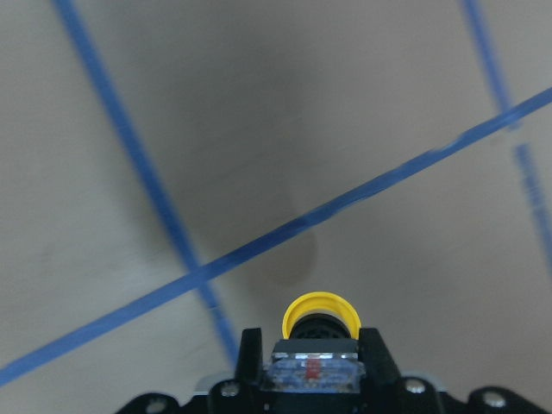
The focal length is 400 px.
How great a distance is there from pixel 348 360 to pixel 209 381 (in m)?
0.155

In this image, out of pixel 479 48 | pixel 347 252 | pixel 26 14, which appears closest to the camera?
pixel 26 14

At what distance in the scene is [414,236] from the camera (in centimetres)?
30.7

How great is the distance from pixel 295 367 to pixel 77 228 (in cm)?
16.4

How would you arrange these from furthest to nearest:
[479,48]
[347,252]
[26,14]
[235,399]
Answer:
[479,48]
[347,252]
[26,14]
[235,399]

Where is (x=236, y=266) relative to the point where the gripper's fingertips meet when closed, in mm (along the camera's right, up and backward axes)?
(-41, 19, -107)

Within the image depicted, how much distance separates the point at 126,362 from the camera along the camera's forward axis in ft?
0.818

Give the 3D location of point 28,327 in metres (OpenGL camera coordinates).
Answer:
(-0.147, -0.071, -0.232)

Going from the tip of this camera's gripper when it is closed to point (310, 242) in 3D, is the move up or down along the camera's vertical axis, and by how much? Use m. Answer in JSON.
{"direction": "up", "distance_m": 0.033}

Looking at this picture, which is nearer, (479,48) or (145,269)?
(145,269)

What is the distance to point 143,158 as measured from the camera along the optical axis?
0.246m

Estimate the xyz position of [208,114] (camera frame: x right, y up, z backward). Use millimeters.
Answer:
(-46, 59, -257)

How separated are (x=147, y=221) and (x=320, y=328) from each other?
5.13 inches

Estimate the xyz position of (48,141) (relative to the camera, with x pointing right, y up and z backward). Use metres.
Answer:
(-0.134, 0.038, -0.231)

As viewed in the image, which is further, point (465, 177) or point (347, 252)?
point (465, 177)

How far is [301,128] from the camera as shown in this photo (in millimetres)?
276

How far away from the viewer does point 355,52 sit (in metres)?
0.285

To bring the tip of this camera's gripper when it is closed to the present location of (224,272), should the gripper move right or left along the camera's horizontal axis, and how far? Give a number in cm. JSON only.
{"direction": "left", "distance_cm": 4.8}

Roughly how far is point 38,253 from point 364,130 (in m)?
0.226

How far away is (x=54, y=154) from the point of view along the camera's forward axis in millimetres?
232

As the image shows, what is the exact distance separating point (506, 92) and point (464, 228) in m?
0.118

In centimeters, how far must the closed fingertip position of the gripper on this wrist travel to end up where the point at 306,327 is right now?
2.2

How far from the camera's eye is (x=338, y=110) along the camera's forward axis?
28.4 centimetres

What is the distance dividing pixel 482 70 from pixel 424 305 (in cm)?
19.4

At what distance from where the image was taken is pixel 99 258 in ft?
0.793

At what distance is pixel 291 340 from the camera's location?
0.526 ft
